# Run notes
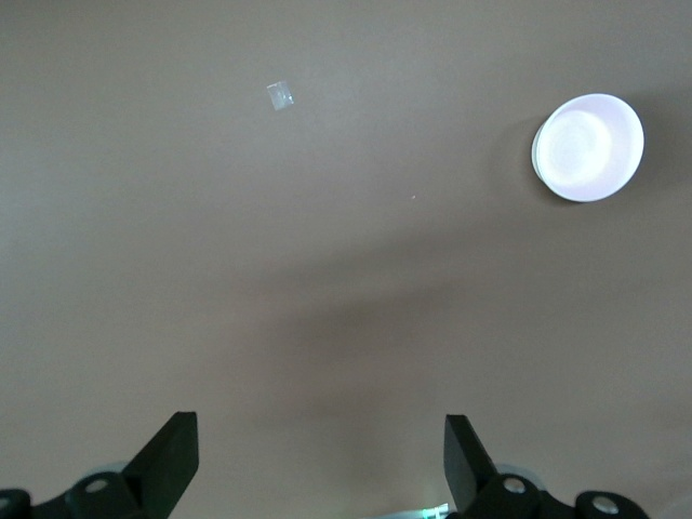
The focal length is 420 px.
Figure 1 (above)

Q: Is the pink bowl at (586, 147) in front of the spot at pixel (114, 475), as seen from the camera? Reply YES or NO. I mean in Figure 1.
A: NO
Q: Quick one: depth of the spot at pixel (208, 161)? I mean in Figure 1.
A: 52.2 centimeters
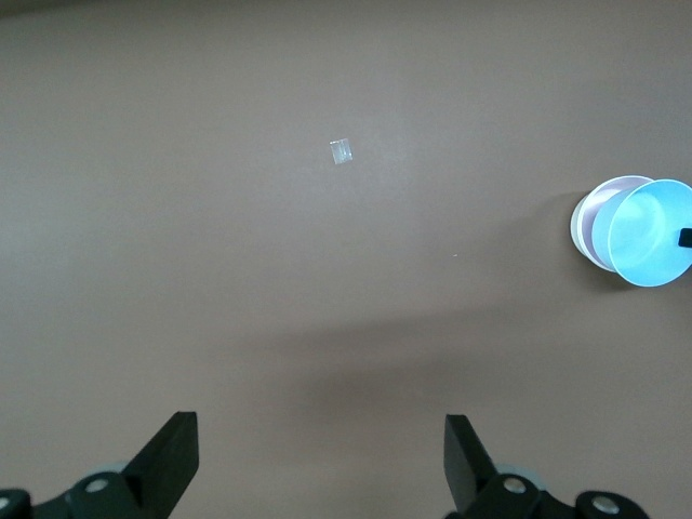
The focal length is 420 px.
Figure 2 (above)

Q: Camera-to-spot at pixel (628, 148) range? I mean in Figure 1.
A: 48.4 centimeters
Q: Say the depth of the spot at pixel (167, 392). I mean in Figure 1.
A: 59.8 centimeters
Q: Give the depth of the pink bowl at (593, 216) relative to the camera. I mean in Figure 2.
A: 50.1 centimeters
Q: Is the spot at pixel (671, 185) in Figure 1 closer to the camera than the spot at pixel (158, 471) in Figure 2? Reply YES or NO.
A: NO
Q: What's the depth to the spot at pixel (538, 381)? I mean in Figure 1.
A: 57.7 centimeters
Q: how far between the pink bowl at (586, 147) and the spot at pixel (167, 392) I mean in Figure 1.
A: 64.5 centimeters
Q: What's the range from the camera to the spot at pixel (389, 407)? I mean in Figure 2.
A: 56.6 centimeters
